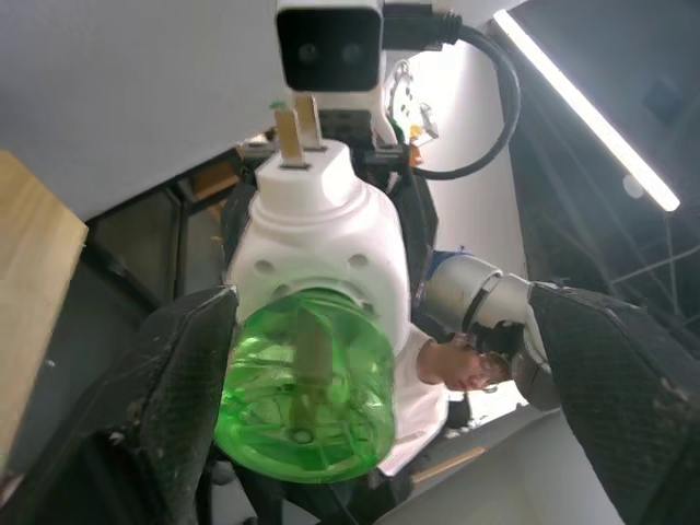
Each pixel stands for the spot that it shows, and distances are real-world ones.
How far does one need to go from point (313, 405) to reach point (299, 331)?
0.060 ft

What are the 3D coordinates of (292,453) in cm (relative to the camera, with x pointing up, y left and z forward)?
(-4.4, 1.2, 9.8)

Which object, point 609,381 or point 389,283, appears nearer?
point 609,381

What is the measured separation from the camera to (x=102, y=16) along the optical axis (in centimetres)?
59.0

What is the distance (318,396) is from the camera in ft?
0.32

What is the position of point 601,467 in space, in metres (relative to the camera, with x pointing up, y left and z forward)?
(-0.038, -0.046, 0.077)

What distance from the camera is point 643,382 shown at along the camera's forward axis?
0.07 meters

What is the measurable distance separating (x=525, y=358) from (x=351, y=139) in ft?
0.69

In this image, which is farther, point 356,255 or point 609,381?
point 356,255

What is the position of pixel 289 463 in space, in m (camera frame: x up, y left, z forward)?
(-0.046, 0.013, 0.098)

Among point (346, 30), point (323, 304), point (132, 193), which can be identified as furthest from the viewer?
point (132, 193)

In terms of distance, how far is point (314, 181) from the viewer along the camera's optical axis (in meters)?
0.11

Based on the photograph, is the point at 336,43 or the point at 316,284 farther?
the point at 336,43

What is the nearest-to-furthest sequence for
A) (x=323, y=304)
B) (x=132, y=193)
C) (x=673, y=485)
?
(x=673, y=485), (x=323, y=304), (x=132, y=193)

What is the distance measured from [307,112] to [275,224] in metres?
0.03

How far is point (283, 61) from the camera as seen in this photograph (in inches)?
6.73

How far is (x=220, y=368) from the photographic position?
0.09m

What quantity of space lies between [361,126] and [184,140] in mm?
741

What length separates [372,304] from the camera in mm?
119

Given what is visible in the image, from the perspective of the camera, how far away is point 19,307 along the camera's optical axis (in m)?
0.38

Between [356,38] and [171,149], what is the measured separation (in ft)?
2.54

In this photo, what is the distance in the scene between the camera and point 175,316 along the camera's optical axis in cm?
7.8

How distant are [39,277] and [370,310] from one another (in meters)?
0.42
